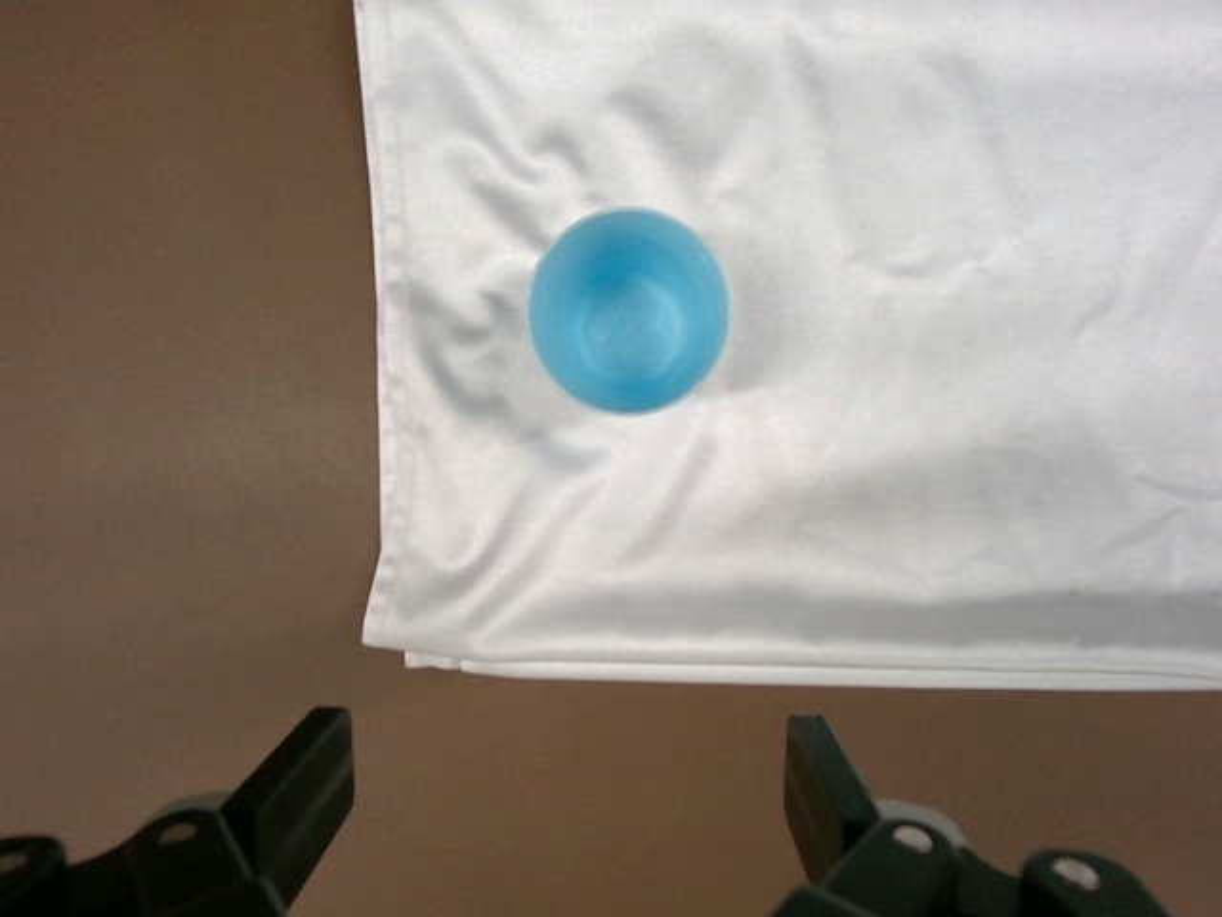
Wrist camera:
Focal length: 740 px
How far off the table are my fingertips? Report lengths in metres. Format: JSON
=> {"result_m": 0.205}
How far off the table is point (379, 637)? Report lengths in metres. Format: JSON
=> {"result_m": 0.017}
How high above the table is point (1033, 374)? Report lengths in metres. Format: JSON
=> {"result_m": 0.000}
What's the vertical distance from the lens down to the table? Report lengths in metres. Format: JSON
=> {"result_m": 0.362}
